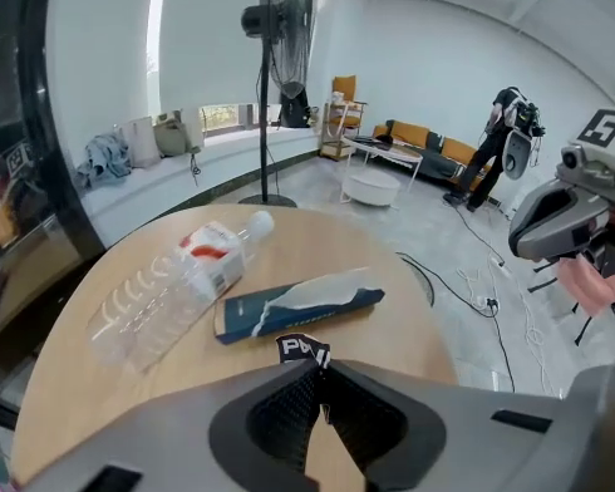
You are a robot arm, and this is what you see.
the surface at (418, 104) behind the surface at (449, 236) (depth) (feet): 3.1
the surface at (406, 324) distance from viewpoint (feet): 0.6
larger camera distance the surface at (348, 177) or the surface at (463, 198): surface at (463, 198)
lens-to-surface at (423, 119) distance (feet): 7.4
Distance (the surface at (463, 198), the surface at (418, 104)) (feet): 5.1
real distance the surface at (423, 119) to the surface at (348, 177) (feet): 6.9
